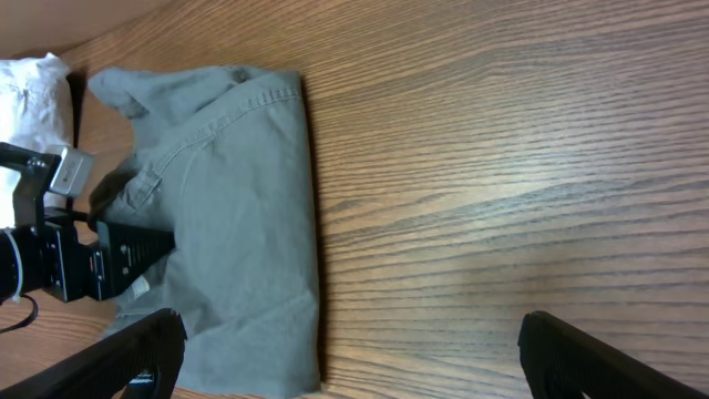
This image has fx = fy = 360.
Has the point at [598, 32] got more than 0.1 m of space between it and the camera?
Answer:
Yes.
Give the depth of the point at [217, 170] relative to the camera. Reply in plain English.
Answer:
Judging by eye, the point at [217, 170] is 0.328 m from the camera.
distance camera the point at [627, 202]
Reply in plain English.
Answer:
The z-distance from the camera to the point at [627, 202] is 0.219 m.
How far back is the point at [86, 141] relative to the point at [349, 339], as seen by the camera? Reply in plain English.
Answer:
Relative to the camera, the point at [86, 141] is deeper than the point at [349, 339] by 0.192 m.
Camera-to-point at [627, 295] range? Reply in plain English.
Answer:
The camera depth at the point at [627, 295] is 0.215 m.
